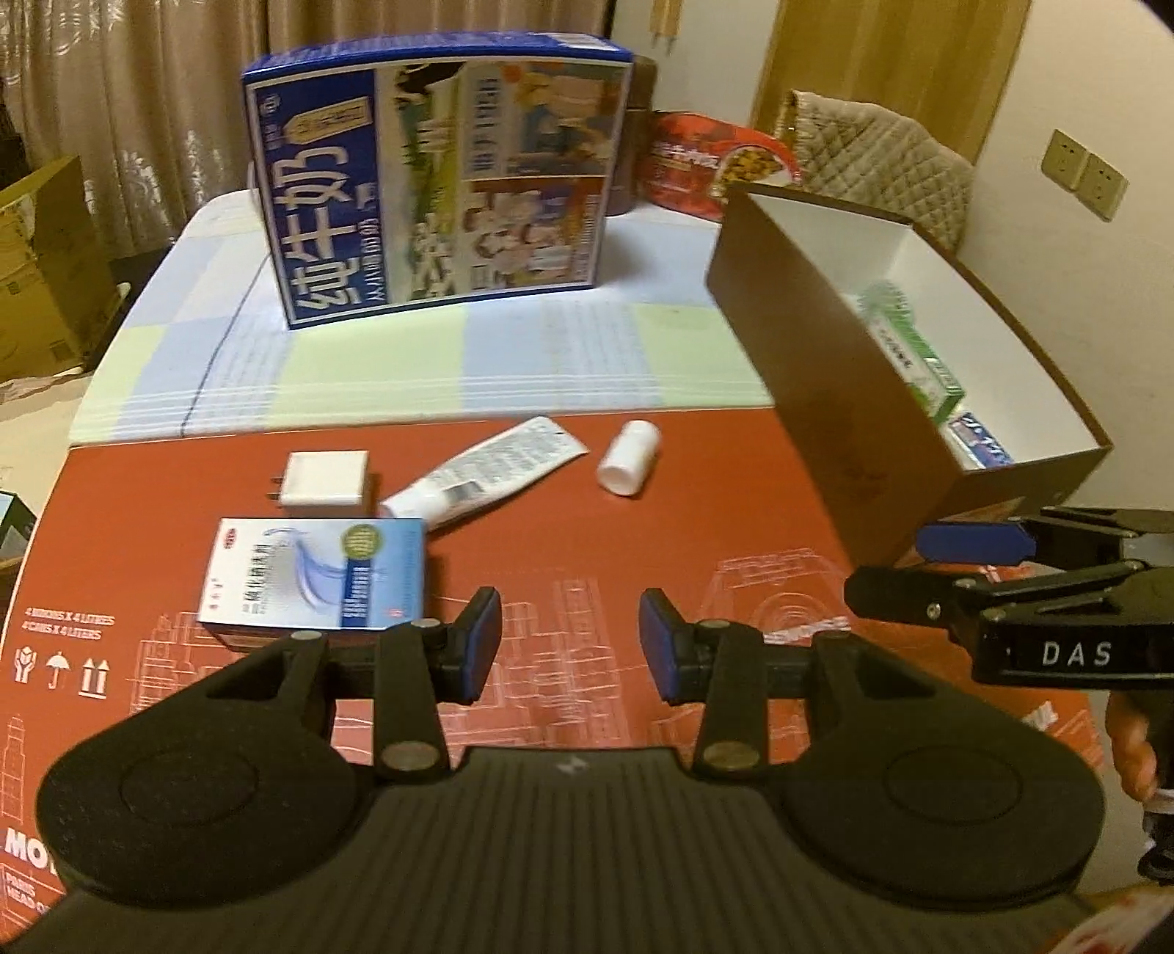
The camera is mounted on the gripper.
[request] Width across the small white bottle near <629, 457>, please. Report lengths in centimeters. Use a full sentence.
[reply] The width across the small white bottle near <629, 457> works out to 3.1 centimeters.
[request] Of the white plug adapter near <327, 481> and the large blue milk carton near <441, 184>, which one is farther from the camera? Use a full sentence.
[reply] Ranking the large blue milk carton near <441, 184> and the white plug adapter near <327, 481> by depth, the farther comes out as the large blue milk carton.
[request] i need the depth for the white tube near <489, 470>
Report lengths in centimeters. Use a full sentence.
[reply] The z-distance from the camera to the white tube near <489, 470> is 33.5 centimeters.
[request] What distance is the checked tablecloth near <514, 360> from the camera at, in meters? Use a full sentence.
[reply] The estimated depth of the checked tablecloth near <514, 360> from the camera is 0.414 meters.
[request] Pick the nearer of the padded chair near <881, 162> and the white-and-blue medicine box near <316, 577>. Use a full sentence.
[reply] Of the padded chair near <881, 162> and the white-and-blue medicine box near <316, 577>, nearest the camera position is the white-and-blue medicine box.
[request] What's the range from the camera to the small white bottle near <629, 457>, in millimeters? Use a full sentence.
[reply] The small white bottle near <629, 457> is at a depth of 336 millimeters.
